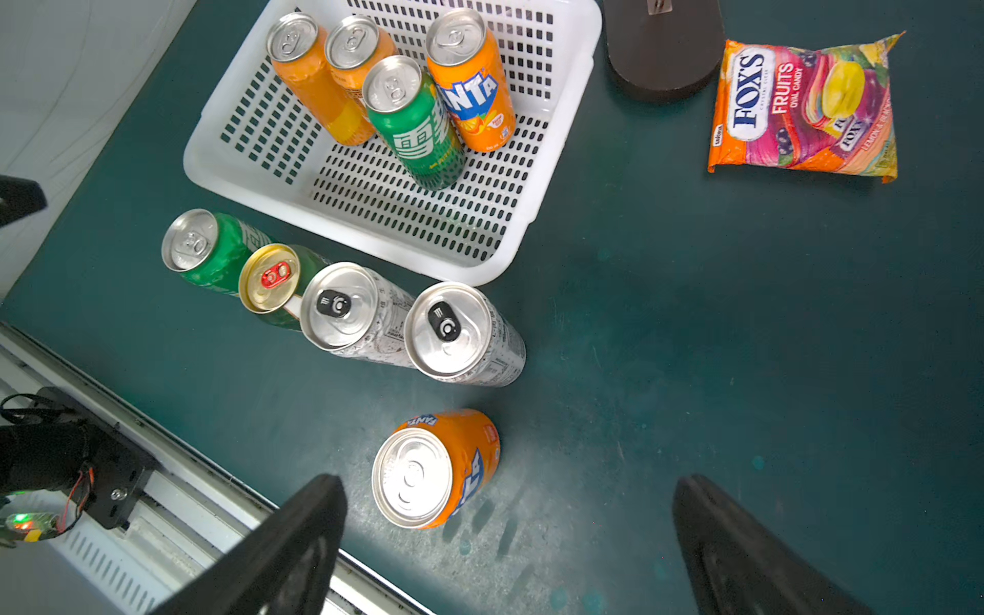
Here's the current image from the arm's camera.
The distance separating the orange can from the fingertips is 139 mm.
